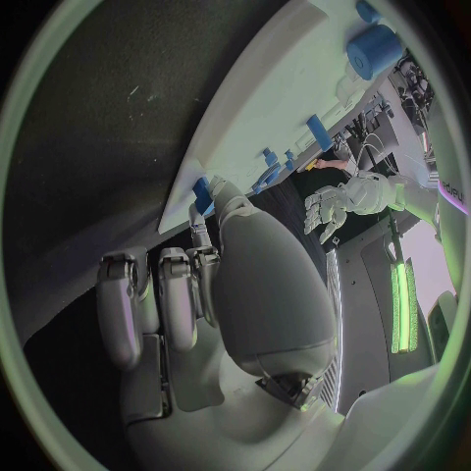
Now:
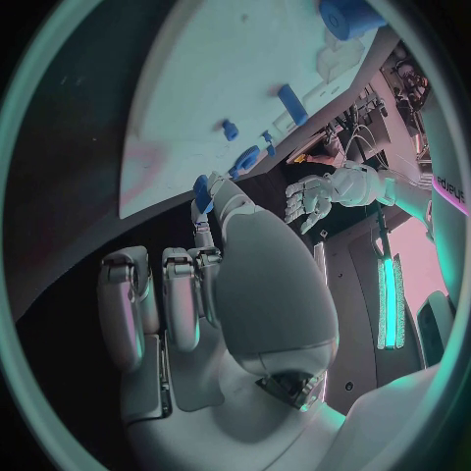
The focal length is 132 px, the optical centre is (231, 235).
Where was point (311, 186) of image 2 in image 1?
[327, 197]
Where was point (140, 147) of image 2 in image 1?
[195, 170]
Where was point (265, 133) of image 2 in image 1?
[287, 152]
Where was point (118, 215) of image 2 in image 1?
[157, 230]
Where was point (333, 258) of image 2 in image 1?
[346, 265]
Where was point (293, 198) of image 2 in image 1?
[312, 210]
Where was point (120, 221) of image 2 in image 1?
[158, 235]
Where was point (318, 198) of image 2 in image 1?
[334, 208]
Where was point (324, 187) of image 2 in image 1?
[339, 198]
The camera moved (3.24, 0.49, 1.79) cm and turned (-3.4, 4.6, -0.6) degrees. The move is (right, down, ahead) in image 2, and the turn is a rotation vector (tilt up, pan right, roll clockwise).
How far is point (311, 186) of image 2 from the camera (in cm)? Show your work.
Match in image 1: (327, 197)
Lens distortion: too large to triangulate
Estimated depth ≈ 31.8 cm
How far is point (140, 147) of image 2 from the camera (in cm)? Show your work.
Match in image 1: (195, 170)
Lens distortion: too large to triangulate
Estimated depth ≈ 8.0 cm
